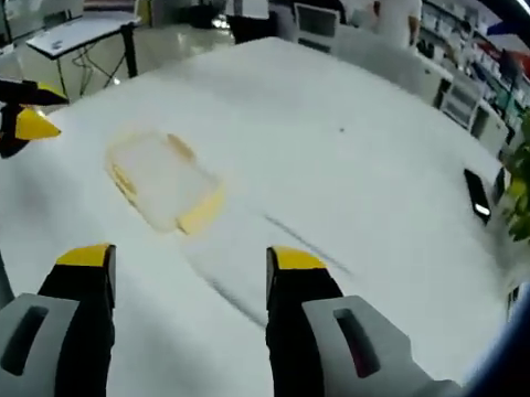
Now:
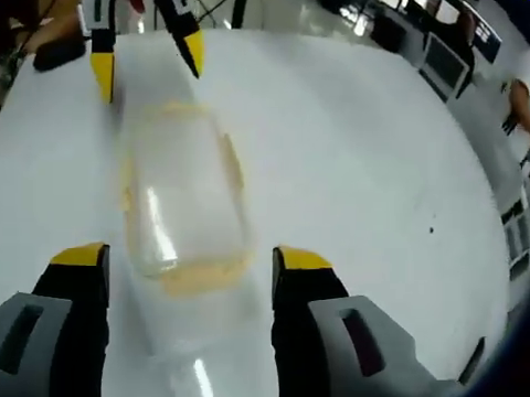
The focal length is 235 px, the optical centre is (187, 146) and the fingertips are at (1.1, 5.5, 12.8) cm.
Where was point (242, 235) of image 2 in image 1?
[211, 184]
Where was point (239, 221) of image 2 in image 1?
[205, 178]
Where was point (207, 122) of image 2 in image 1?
[152, 138]
